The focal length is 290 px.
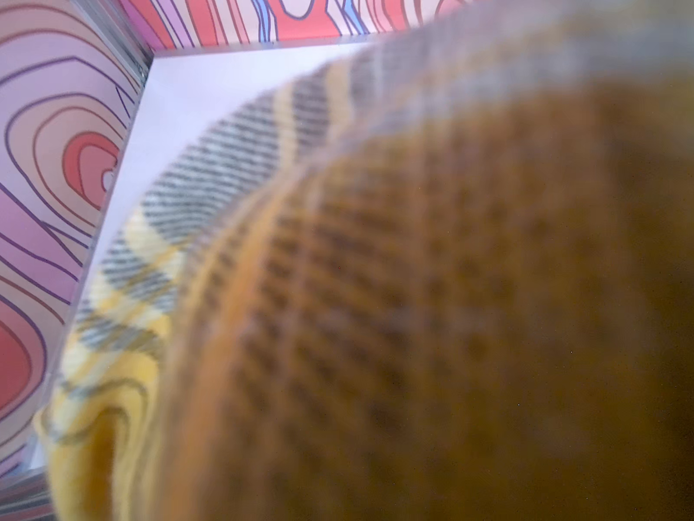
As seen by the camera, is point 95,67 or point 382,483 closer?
point 382,483

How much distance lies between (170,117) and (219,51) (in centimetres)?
12.8

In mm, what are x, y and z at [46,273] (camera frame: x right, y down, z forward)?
(-371, 15, 332)

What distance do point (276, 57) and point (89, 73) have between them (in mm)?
260

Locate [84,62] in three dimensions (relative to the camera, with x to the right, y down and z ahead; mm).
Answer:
(-358, -251, 367)

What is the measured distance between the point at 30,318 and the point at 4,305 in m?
0.031

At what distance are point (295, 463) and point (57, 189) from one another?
476mm

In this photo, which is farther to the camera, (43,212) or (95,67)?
(95,67)

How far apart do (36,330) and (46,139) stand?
21.6cm

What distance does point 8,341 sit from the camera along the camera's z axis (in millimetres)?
298

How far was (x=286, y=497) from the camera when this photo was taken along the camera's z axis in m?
0.048

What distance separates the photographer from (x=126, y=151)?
372 mm

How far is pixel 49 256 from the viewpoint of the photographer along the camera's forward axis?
13.22 inches

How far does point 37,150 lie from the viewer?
0.317 metres

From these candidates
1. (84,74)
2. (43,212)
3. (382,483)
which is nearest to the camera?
(382,483)

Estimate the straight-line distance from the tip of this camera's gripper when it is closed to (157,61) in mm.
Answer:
543

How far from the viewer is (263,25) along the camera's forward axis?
1.349ft

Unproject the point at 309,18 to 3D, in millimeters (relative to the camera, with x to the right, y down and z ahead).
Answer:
(-54, -319, 402)

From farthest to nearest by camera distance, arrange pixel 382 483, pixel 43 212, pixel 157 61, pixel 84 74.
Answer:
pixel 157 61
pixel 84 74
pixel 43 212
pixel 382 483

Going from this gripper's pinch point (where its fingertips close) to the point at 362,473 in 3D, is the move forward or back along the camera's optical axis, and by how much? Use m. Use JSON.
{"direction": "back", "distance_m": 0.048}

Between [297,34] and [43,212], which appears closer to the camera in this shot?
[43,212]

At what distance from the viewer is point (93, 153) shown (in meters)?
0.385

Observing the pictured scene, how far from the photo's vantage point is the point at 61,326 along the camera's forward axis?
353 millimetres

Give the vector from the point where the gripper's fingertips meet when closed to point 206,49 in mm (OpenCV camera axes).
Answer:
(-209, -352, 333)

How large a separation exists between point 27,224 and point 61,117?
13.4 centimetres

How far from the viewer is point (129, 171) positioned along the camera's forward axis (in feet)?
1.186
